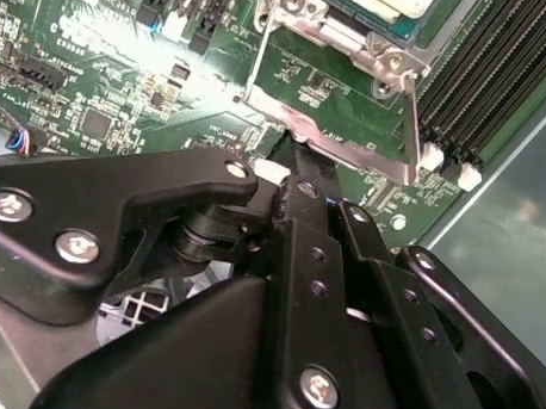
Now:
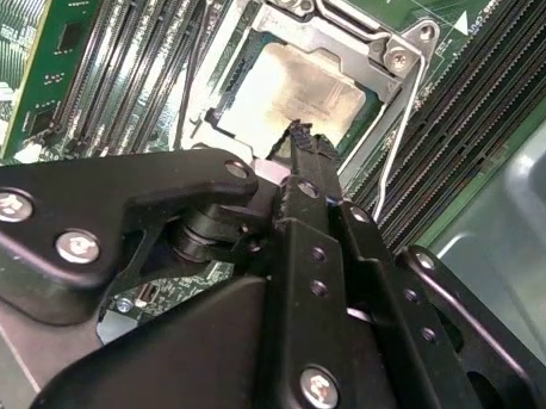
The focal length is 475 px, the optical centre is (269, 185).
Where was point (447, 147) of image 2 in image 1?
out of view
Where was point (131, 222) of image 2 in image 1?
on the gripper
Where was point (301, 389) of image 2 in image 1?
on the gripper
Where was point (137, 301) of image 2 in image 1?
hidden
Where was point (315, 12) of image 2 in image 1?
out of view
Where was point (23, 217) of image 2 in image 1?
on the gripper
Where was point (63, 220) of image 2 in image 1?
on the gripper
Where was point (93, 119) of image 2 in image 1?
out of view
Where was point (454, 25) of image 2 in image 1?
out of view
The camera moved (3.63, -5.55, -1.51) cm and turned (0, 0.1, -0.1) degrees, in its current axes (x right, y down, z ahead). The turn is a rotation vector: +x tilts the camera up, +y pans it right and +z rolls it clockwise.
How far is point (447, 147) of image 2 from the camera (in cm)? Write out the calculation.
Match in image 1: out of view, so can't triangulate
Depth ≈ 19.1 cm
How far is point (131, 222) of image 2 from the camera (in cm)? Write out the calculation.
Match in image 1: it moves with the camera, so can't triangulate
Depth ≈ 8.6 cm
